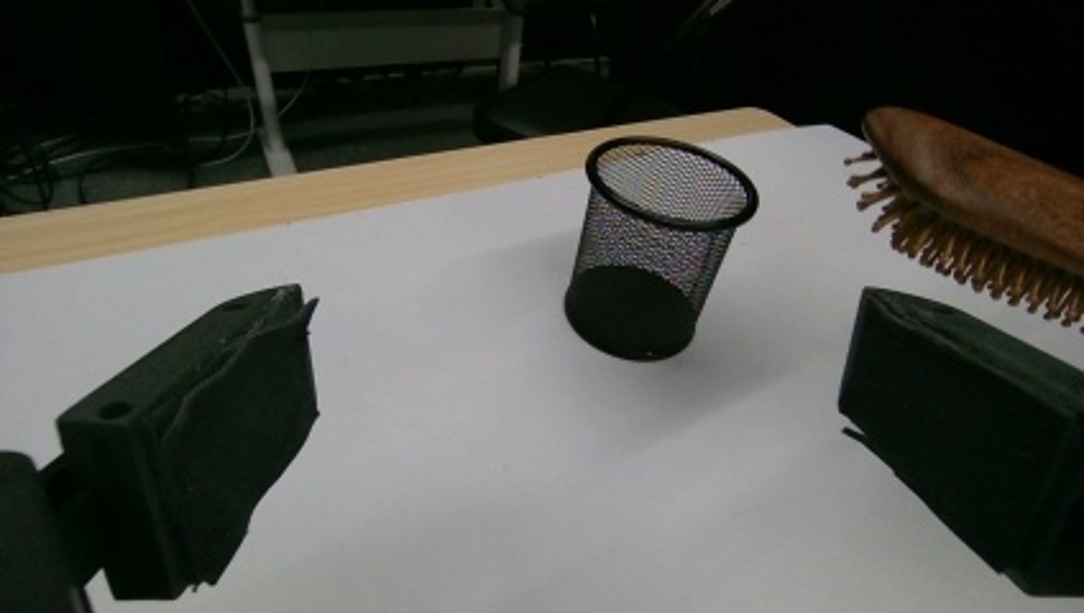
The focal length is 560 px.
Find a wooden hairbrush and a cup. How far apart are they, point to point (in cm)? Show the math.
Wooden hairbrush: pixel (983, 208), depth ≈ 17.9 cm
Cup: pixel (671, 259), depth ≈ 27.4 cm
Offset in the image plane ≈ 8.1 cm
Depth offset = 27.4 - 17.9 = 9.5 cm
Distance = √(offset in the image plane² + depth offset²) = √(8.1² + 9.5²) = 12.5 cm
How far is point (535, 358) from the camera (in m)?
0.32
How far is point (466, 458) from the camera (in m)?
0.26
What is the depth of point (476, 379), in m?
0.30
